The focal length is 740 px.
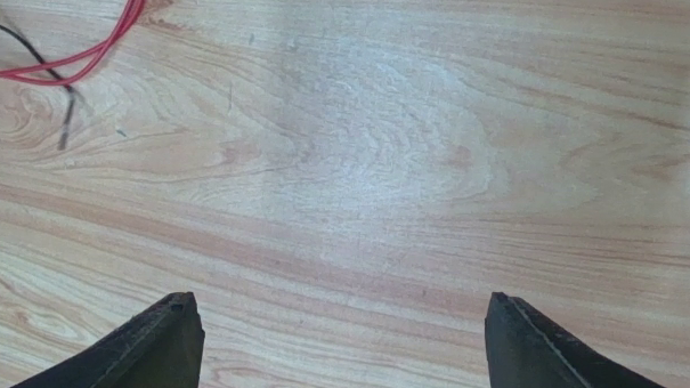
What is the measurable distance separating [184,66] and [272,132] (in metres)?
0.037

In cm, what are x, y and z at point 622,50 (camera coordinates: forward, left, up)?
(19.6, -7.3, 3.8)

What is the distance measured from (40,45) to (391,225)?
0.467 ft

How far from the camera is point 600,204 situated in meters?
0.207

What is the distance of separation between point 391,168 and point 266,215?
0.158 feet

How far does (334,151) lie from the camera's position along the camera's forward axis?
0.764 ft

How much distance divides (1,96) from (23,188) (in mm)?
36

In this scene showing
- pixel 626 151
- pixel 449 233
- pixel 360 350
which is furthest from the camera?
pixel 360 350

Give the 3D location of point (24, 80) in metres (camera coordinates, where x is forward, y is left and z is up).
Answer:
(0.271, 0.118, 0.041)

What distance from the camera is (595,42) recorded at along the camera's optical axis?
19.7 cm

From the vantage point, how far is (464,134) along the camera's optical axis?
216 millimetres

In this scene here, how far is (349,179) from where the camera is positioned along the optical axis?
233 millimetres

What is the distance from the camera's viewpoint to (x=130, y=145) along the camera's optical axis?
260 millimetres

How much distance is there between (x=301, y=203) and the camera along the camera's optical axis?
242mm

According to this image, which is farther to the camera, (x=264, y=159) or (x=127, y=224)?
(x=127, y=224)

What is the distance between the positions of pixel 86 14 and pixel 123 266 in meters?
0.092

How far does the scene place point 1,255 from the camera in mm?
298

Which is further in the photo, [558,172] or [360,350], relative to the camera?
[360,350]

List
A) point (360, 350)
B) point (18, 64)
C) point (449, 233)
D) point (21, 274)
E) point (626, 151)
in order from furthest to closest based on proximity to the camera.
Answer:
point (21, 274), point (18, 64), point (360, 350), point (449, 233), point (626, 151)

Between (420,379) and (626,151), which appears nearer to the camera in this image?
(626,151)

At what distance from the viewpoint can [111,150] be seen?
264 millimetres

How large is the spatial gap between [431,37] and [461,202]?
0.049 m

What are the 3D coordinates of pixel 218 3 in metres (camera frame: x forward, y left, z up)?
(0.234, 0.040, 0.060)
